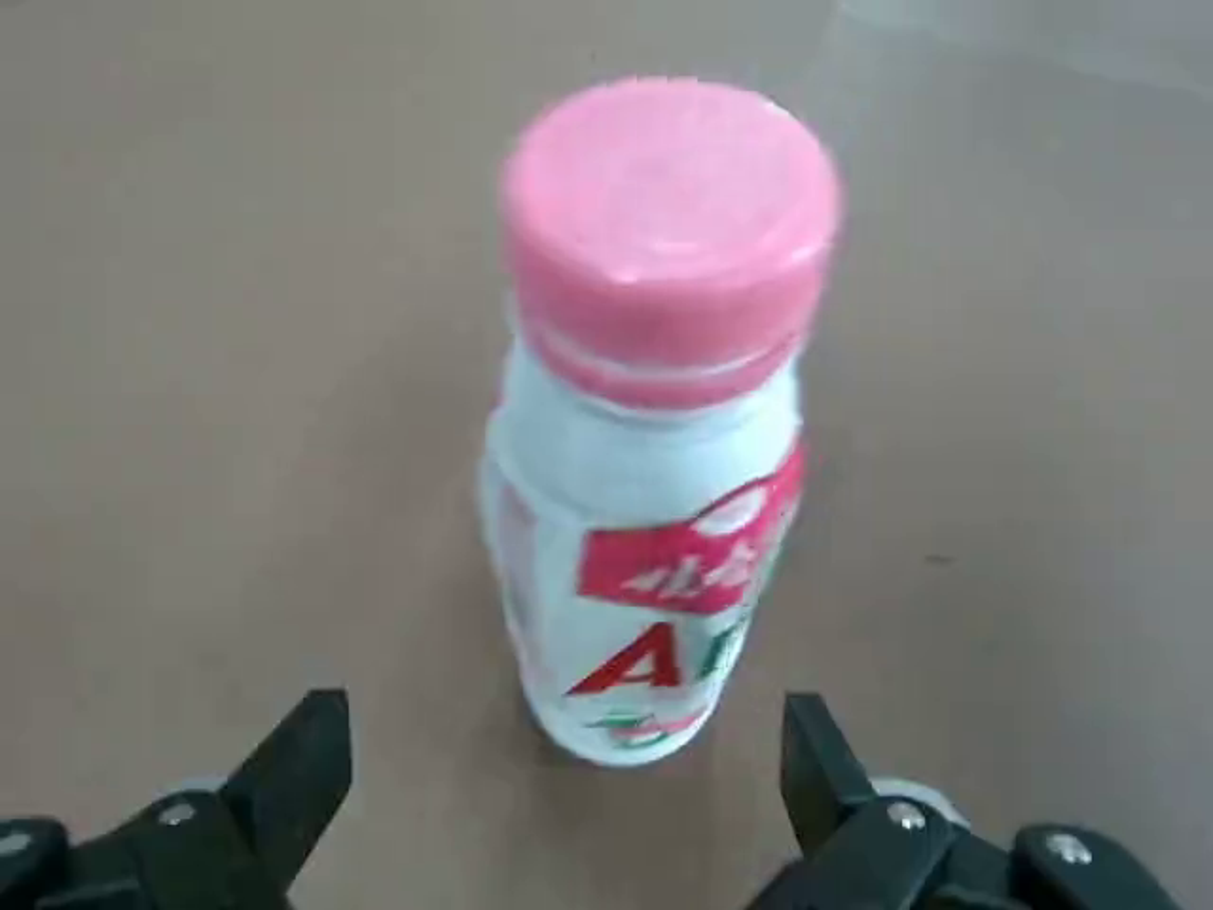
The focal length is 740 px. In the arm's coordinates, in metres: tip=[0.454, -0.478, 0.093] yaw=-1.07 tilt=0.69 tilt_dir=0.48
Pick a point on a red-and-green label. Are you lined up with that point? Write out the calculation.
Red-and-green label: pixel (654, 571)
Where the gripper would land if lowered vertically: (584, 781)
Error right in the picture ≈ 0.016 m
Error up in the picture ≈ 0.008 m
Picture right, in the arm's axes = (cos(yaw), sin(yaw)) = (cos(-1.07), sin(-1.07)) = (0.480, -0.877)
Picture up, in the arm's axes = (-sin(yaw), cos(yaw)) = (0.877, 0.480)
Move = error right * picture right + error up * picture up = 0.016 * (0.480, -0.877) + 0.008 * (0.877, 0.480) = (0.015, -0.010) m
Target = tip + move = (0.454, -0.478) + (0.015, -0.010) = (0.469, -0.488) m
Length of the move = sqrt(0.015^2 + (-0.010)^2) = 0.018 m
Lined up (within 0.02 m)? 0.018 < 0.02, so yes
